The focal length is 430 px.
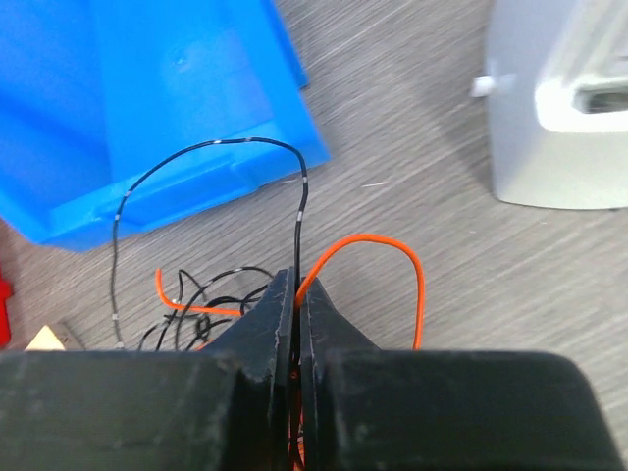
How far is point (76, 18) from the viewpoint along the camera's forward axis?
284mm

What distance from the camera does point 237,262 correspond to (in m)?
0.24

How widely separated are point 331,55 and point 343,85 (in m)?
0.02

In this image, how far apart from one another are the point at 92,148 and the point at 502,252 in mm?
240

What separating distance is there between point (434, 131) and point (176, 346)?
0.18 m

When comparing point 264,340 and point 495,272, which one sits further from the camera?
point 495,272

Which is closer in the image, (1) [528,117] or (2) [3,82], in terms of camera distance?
(1) [528,117]

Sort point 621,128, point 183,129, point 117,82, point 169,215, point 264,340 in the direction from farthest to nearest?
point 117,82 → point 183,129 → point 169,215 → point 621,128 → point 264,340

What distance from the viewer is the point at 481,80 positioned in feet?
0.65

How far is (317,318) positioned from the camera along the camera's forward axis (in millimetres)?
101

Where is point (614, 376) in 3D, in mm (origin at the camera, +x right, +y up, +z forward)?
(128, -60, 181)

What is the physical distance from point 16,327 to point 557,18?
326 millimetres

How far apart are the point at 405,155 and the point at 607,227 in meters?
0.10

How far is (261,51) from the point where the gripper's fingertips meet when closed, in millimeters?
86

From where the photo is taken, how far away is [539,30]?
0.477 feet

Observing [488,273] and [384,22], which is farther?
[384,22]

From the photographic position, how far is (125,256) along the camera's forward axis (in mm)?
257

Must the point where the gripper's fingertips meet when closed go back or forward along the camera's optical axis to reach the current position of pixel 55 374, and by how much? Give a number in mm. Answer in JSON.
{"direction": "back", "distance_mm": 116}

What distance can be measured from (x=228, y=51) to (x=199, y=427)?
0.891ft

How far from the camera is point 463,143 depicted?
21.8cm

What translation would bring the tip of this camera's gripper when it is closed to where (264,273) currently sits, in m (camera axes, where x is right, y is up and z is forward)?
(-0.021, -0.003, 0.082)

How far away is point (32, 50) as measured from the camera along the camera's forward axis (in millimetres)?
233

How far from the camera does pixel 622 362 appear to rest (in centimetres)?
18.1

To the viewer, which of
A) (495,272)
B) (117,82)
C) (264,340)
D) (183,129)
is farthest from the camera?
(117,82)

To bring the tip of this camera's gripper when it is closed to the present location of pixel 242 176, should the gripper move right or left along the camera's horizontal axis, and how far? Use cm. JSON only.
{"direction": "left", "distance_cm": 2.7}

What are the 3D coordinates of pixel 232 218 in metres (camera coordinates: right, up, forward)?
(-0.047, 0.010, 0.243)

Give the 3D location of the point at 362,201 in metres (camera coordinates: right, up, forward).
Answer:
(0.025, 0.018, 0.225)
